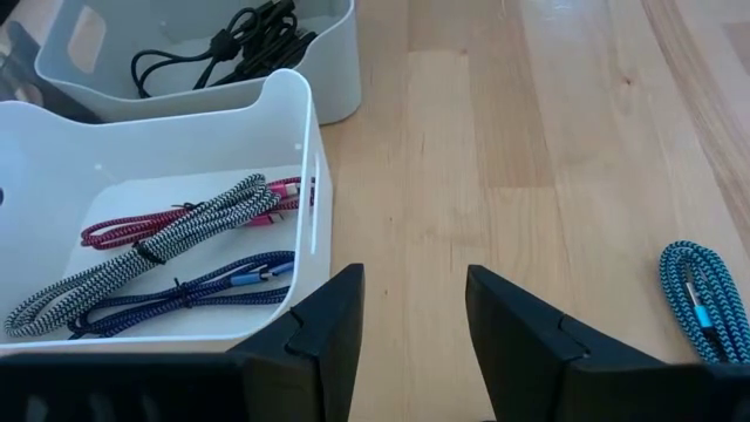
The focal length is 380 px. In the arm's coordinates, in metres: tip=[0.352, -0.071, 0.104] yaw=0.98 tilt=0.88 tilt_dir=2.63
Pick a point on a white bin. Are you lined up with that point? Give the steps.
White bin: at (87, 174)
Going straight down, the gripper lands at: (417, 352)
Gap right in the picture ≈ -0.219 m
Gap up in the picture ≈ 0.114 m
Picture right, in the arm's axes = (cos(yaw), sin(yaw)) = (cos(0.98), sin(0.98)) = (0.557, 0.830)
Picture up, in the arm's axes = (-sin(yaw), cos(yaw)) = (-0.830, 0.557)
Move = gap right * picture right + gap up * picture up = -0.219 * (0.557, 0.830) + 0.114 * (-0.830, 0.557) = (-0.217, -0.118) m
Target = tip + move = (0.352, -0.071) + (-0.217, -0.118) = (0.135, -0.189) m
Distance to move = sqrt((-0.217)^2 + (-0.118)^2) = 0.247 m
Lined up (within 0.02 m)? 0.247 >= 0.02, so no
